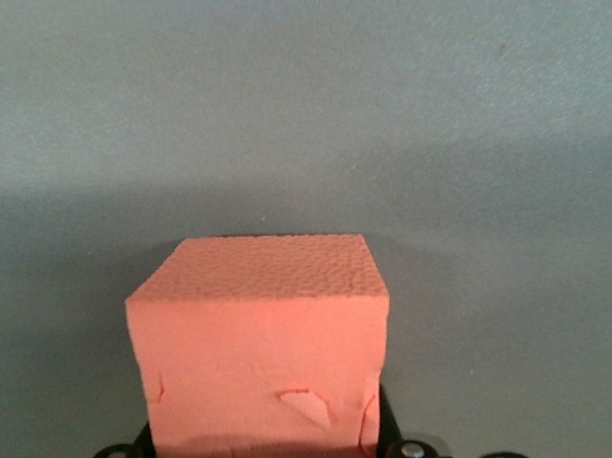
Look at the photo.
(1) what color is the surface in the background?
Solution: Plain grey
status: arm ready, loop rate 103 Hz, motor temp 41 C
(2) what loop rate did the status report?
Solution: 103 Hz
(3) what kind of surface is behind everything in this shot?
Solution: A plain, smooth surface with soft shadows across it.
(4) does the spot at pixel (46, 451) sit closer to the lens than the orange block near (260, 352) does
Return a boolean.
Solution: False
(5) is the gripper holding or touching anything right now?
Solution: It looks like it has an orange block between its black jaws.
